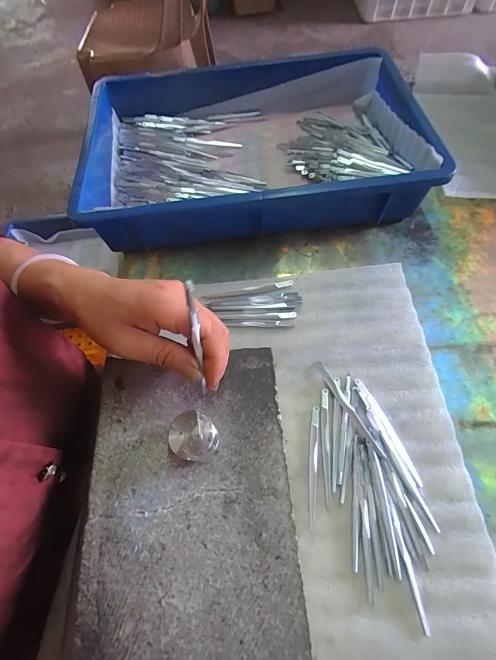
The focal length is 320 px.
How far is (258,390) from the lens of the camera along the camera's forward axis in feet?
0.877

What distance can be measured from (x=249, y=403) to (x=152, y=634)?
157mm

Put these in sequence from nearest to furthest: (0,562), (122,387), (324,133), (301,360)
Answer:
(0,562), (122,387), (301,360), (324,133)

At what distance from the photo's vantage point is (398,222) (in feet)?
1.346

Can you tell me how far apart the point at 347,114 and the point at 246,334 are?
16.36 inches

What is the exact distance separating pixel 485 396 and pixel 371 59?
0.478 metres

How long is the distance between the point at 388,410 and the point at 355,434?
44 millimetres

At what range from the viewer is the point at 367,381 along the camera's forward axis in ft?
1.051

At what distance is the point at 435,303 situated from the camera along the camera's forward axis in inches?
14.14

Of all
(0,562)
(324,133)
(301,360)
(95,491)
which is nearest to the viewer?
(0,562)

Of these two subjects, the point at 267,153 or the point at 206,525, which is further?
the point at 267,153

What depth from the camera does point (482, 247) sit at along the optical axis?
38.8cm

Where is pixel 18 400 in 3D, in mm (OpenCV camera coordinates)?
(-159, 49, 222)

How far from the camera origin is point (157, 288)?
0.219 meters

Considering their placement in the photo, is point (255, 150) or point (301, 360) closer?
point (301, 360)

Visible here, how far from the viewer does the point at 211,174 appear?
456 mm

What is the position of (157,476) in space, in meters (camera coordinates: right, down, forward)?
(-0.069, 0.111, 0.244)

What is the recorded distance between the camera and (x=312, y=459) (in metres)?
0.293

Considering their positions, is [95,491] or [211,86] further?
[211,86]

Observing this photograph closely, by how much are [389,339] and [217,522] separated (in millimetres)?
240

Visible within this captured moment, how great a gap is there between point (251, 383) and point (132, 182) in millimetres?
360

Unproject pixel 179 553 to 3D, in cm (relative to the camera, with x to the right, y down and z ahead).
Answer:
(-4.7, 15.4, 22.0)

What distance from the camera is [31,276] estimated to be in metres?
0.266
